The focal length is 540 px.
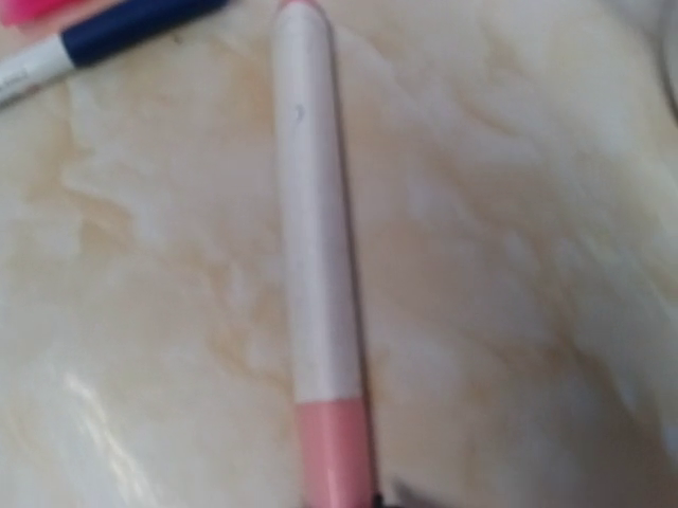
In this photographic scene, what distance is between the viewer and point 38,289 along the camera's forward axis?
0.11 metres

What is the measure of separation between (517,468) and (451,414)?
17 mm

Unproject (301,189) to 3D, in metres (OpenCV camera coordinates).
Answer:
(-0.006, -0.013, 0.106)

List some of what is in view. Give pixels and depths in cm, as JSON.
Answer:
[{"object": "blue-capped marker", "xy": [96, 43], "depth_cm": 12.1}]

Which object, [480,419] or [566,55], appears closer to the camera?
[480,419]

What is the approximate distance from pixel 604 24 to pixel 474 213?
67mm

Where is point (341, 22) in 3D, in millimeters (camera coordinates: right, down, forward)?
(2, -56, 124)

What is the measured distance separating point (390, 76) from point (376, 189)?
29 millimetres

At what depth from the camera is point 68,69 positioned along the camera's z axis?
0.400 ft

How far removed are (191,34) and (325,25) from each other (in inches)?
1.30

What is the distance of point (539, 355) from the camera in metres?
0.10

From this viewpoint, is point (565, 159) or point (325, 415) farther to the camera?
point (565, 159)

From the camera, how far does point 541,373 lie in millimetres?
101

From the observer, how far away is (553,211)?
0.11 metres

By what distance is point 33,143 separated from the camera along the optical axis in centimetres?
11.6

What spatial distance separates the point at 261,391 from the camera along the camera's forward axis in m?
0.10

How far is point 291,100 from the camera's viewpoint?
112 millimetres
